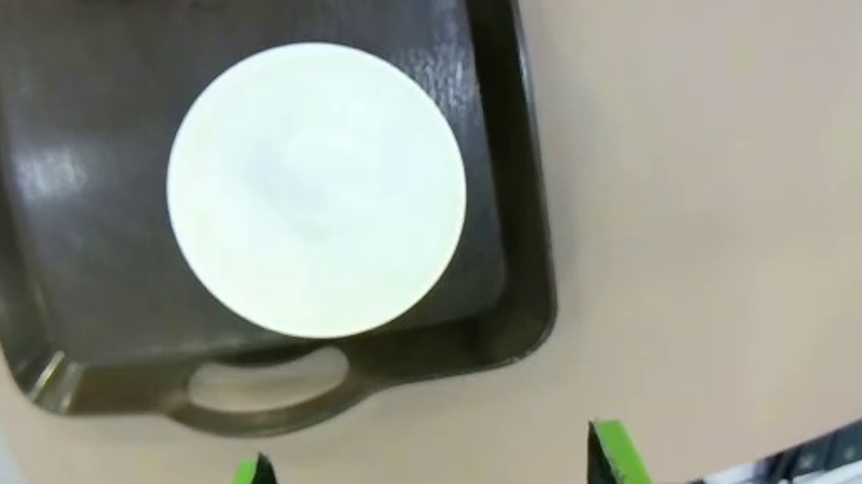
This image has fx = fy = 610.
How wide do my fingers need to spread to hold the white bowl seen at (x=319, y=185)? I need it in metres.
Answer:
0.113 m
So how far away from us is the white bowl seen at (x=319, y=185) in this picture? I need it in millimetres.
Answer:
The depth is 227 mm.
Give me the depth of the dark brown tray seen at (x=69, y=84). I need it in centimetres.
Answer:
Estimated at 26.4 cm.
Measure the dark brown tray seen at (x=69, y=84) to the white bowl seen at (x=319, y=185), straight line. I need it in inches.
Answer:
5.9 in
